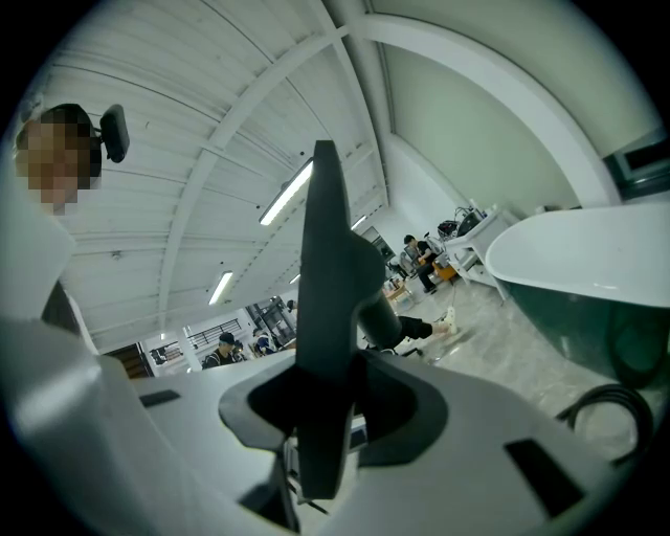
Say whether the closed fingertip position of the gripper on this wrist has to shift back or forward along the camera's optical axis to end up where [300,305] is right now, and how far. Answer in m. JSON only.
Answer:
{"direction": "back", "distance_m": 0.025}

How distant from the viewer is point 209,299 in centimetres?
276.0

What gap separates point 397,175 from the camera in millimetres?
2838

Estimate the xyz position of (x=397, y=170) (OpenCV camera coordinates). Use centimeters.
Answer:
(117.1, -193.8, 265.0)

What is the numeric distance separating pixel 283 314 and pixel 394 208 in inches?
211.66

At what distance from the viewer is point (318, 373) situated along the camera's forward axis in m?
0.073

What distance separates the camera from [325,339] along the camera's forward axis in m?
0.077

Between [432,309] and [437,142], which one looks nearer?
[437,142]

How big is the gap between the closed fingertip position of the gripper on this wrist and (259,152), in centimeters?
215.5

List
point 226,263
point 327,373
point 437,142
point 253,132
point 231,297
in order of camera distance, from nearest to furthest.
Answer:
point 327,373
point 253,132
point 437,142
point 226,263
point 231,297

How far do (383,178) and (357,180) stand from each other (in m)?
0.661

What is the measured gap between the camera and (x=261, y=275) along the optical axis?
4258 millimetres

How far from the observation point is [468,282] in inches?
75.20

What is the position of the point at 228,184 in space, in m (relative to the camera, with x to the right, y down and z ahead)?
(-1.305, -1.032, 1.554)

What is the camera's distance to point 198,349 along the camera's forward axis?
13.660 ft

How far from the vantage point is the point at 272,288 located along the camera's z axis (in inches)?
202.49

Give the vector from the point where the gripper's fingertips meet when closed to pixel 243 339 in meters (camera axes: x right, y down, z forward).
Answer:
(-3.453, 2.530, 4.978)

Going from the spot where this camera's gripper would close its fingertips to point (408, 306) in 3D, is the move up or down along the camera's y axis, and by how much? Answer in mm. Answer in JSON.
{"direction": "down", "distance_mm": 681}

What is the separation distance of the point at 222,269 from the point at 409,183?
410.1 cm

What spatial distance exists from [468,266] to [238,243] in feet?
11.014

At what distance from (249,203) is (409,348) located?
2.915m

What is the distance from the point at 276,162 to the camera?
175.1 cm

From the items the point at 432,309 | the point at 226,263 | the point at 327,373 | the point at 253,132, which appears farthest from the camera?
the point at 226,263

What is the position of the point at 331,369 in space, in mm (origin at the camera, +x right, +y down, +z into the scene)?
(-3, 51, 73)

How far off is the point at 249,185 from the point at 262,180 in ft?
0.606

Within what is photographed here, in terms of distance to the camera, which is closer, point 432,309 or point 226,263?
point 432,309

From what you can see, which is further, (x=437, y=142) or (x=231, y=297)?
(x=231, y=297)
